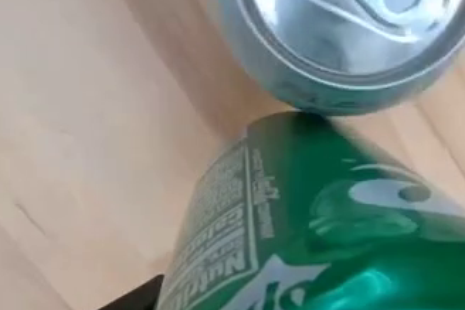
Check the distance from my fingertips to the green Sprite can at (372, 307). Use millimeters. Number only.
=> 56
